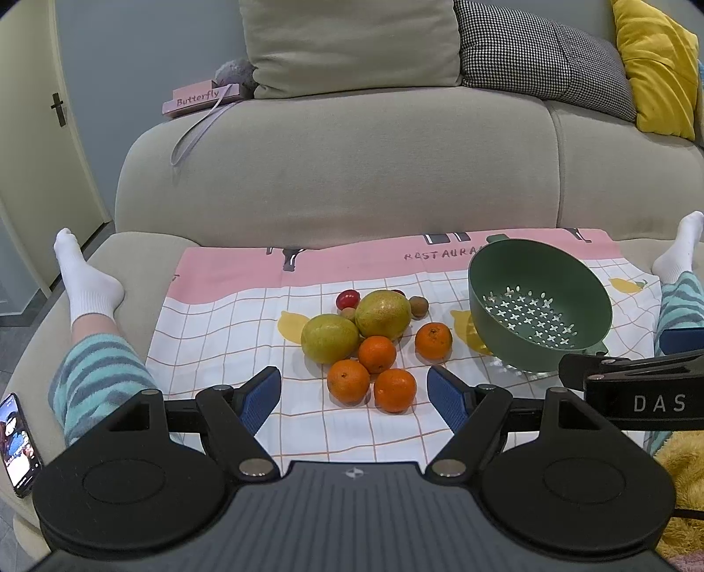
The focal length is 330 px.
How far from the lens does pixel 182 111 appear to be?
58.0cm

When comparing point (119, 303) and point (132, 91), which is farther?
point (132, 91)

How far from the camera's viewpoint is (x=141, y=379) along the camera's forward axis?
29.3cm

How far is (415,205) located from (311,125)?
24.2 cm

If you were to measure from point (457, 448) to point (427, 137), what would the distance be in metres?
0.584

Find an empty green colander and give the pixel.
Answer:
[539,304]

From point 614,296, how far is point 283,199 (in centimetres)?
62.1

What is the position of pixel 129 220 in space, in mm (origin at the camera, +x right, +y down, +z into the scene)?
(-499, -161, 595)

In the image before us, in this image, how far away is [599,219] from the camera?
0.585m

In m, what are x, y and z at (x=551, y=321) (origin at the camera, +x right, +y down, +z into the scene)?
(0.284, 0.042, 0.408)

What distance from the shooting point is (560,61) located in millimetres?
467

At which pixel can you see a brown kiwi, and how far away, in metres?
(419, 306), 0.428 metres

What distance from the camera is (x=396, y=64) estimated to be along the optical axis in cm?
51.3

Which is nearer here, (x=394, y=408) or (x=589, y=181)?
(x=394, y=408)

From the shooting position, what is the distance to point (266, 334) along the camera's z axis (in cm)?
42.6

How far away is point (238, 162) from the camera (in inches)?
21.85

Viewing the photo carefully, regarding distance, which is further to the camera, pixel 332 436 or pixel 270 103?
pixel 270 103

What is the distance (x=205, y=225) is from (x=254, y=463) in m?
0.627

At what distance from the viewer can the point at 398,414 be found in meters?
0.328

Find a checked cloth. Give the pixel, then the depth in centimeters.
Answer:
(220, 335), 44.7 centimeters

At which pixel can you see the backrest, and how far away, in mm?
(352, 176), 565 mm

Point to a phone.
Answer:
(18, 445)
